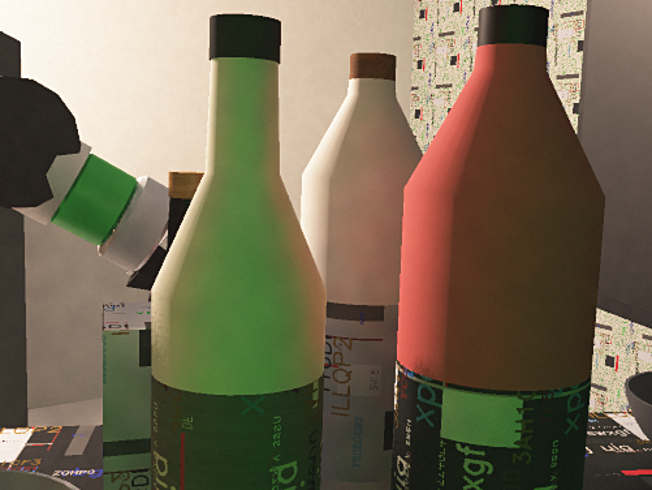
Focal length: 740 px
The camera is separated from the bottle @ (238, 344) by 11.6 in.
The camera is separated from point (264, 125) by 12.2 in.
The camera is separated from point (11, 451) by 23.9 in.
